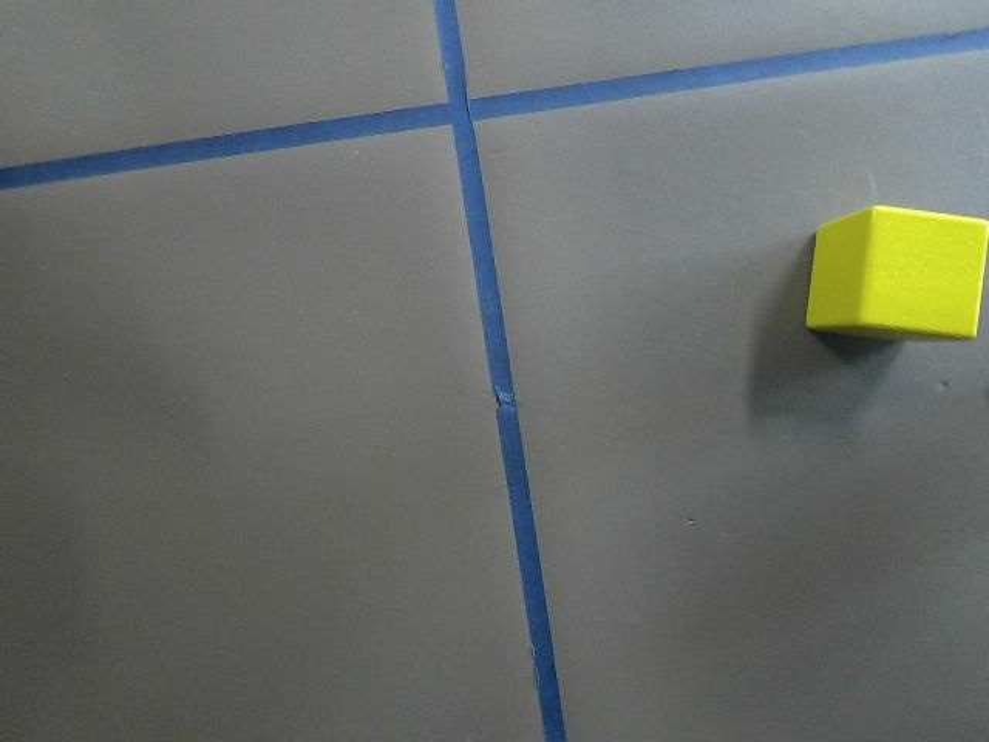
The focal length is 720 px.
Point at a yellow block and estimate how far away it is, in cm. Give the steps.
Position in the image: (898, 274)
Edges: (891, 337), (904, 207)
Span in pixels = sqrt((904 - 891)**2 + (337 - 207)**2) = 131 px
Physical span ~ 5.2 cm
Distance from the camera = focal length * physical span / span in pixels = 720 * 5.2 / 131 = 28.6 cm
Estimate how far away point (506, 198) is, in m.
0.33
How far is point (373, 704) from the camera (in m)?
0.34
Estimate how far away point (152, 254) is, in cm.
32.9
